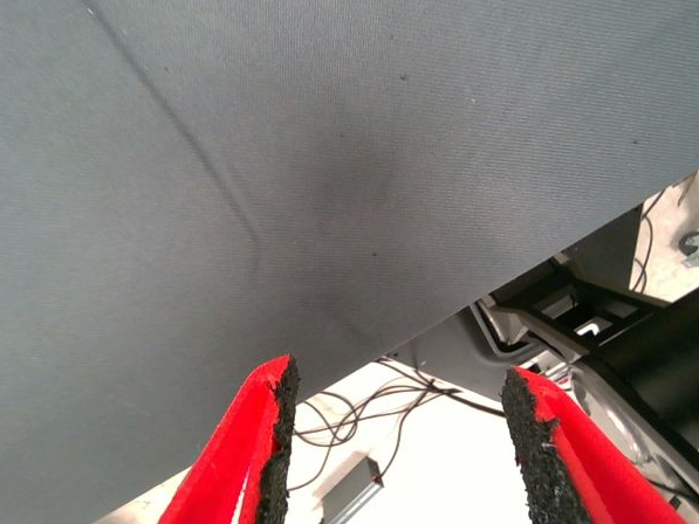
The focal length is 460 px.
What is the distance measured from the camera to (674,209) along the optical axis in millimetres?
1185

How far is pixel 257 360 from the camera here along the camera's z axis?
0.174m

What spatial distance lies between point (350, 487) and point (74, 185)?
127.9cm

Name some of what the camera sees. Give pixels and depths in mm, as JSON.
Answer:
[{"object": "small grey box", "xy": [354, 494], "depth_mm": 1249}]

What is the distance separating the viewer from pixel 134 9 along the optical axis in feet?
0.423

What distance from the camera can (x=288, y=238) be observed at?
15.8 cm

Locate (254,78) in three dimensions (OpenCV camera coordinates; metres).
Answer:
(-0.029, -0.056, 0.140)

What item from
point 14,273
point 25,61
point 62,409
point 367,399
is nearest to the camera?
point 25,61

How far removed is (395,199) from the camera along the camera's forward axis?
6.26 inches

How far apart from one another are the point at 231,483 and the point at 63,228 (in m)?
0.117

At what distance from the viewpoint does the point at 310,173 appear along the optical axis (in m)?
0.152

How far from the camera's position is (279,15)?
0.135m

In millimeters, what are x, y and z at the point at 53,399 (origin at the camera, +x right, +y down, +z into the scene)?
(-109, 51, 168)

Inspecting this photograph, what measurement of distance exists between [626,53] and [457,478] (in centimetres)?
134.5

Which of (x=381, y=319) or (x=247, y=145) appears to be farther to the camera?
(x=381, y=319)

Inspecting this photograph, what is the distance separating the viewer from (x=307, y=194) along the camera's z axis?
0.154 metres

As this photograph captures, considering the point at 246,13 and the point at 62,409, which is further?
the point at 62,409

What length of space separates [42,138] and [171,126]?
0.037m
